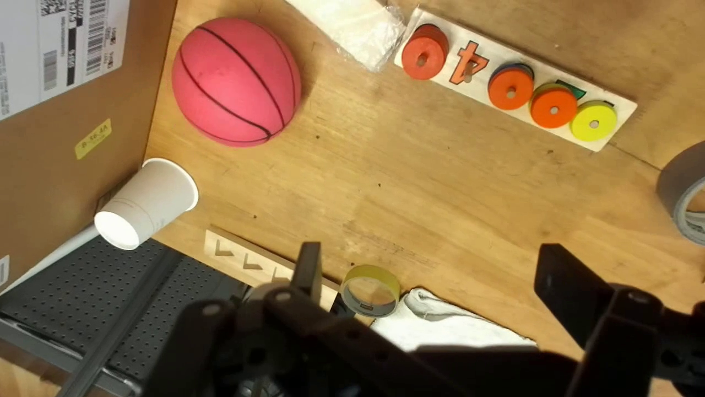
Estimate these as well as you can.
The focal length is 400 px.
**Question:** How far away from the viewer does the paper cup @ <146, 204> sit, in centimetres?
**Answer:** 51.0cm.

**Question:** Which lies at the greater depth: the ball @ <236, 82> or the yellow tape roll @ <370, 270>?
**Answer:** The yellow tape roll.

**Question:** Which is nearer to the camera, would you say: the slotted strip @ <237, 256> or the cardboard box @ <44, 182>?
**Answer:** The cardboard box.

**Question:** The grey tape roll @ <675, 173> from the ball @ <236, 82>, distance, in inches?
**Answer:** 16.2in.

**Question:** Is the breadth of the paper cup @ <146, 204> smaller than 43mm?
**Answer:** No.

